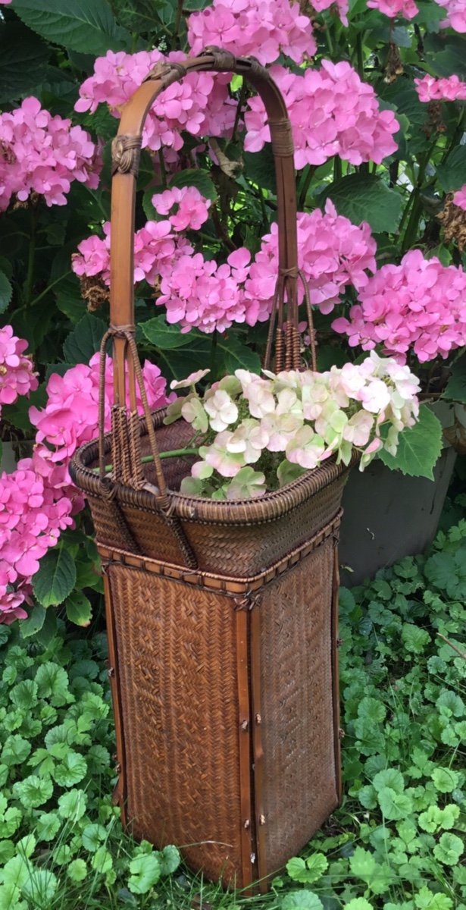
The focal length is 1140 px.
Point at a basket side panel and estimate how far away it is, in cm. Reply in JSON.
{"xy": [295, 709], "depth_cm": 84.1}
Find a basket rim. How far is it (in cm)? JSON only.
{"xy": [198, 502], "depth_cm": 71.0}
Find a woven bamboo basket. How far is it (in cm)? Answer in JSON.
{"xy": [217, 590], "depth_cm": 74.7}
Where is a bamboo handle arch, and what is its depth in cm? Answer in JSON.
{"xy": [125, 258], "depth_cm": 71.1}
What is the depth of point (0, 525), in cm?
95.3
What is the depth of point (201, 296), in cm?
89.6
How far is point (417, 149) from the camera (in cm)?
109.2
